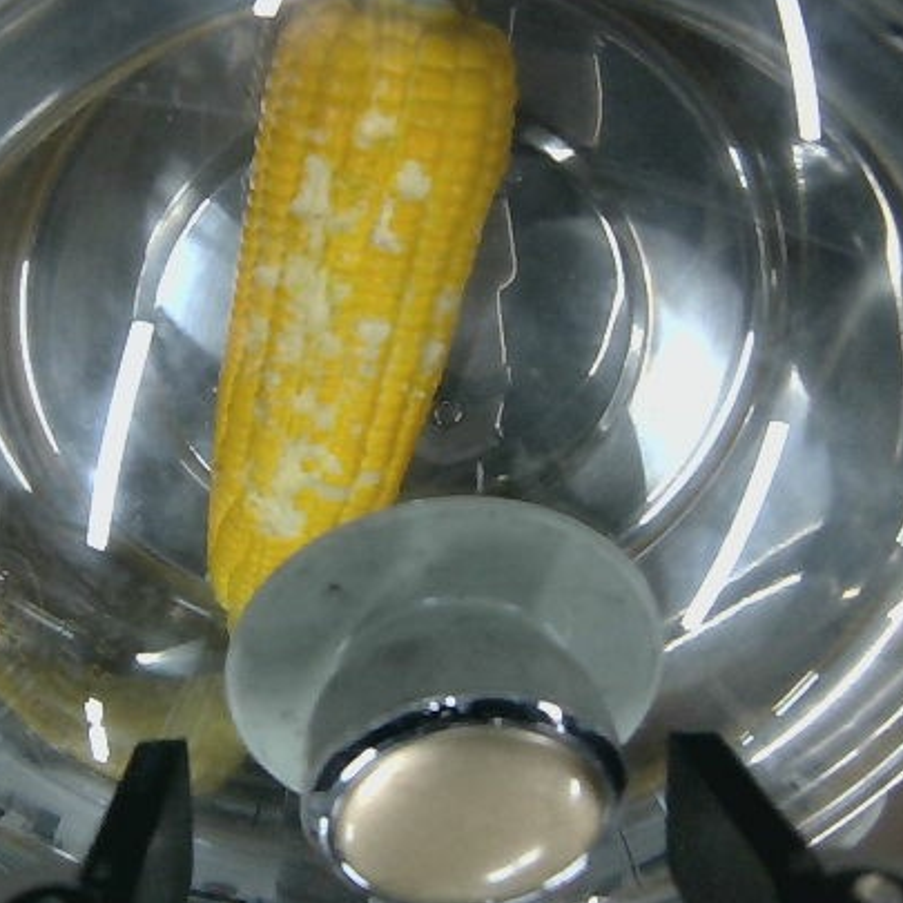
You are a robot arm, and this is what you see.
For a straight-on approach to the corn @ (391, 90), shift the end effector 0.4 cm to the left and 11.3 cm up.
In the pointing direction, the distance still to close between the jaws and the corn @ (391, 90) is 3.8 cm.
